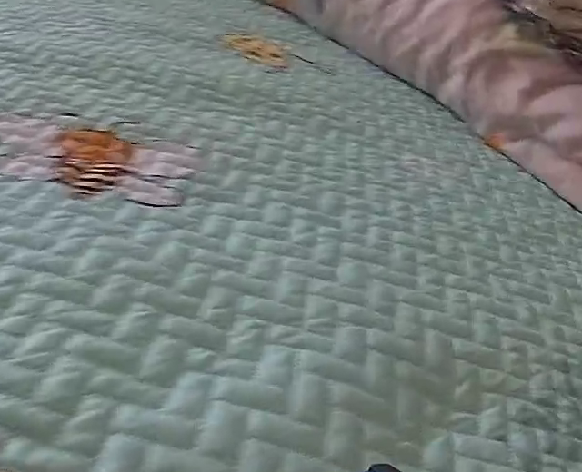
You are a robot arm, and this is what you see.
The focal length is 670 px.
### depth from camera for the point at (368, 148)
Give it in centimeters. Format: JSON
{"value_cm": 35.2}

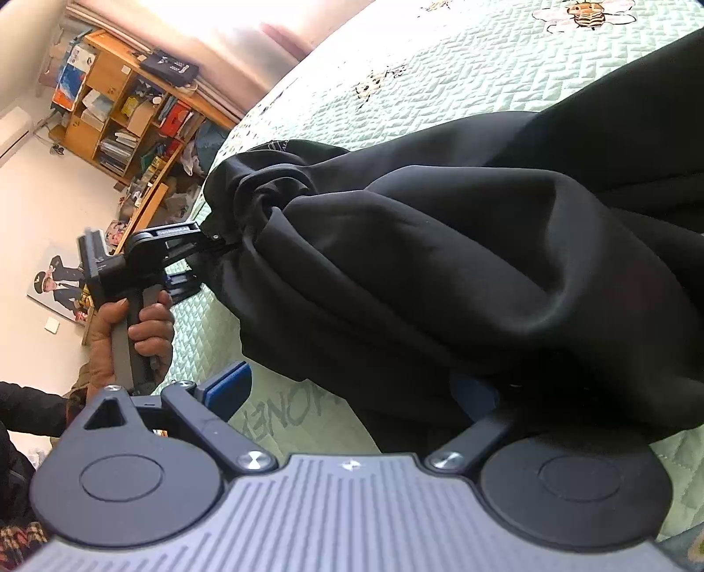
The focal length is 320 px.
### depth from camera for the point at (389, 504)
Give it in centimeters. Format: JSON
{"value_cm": 4.6}

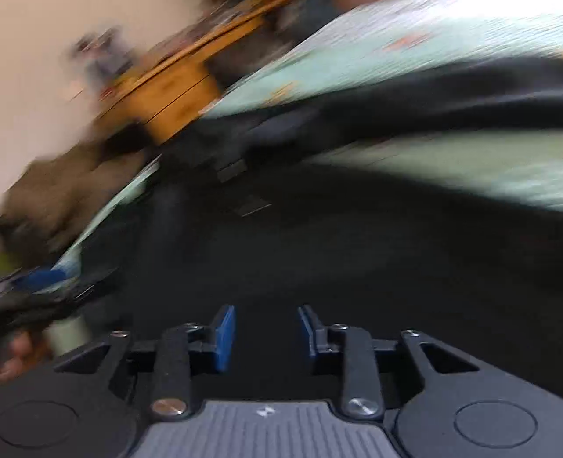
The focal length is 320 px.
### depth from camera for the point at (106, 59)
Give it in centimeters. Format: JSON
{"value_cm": 163.6}

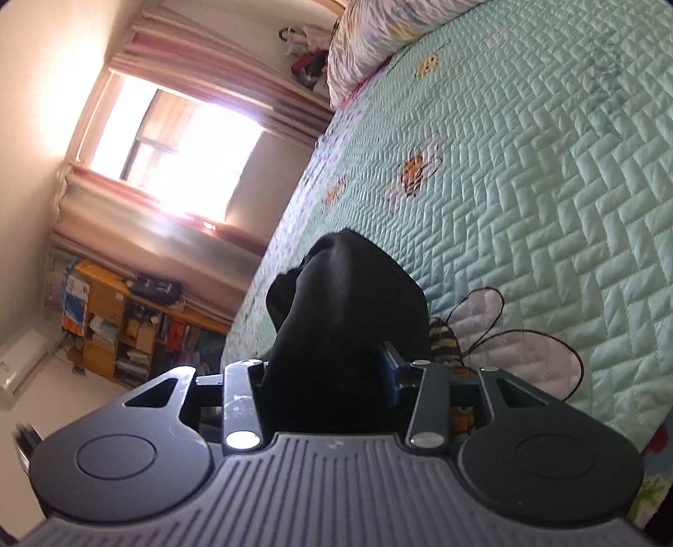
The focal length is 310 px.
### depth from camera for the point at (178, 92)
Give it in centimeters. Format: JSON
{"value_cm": 204.5}

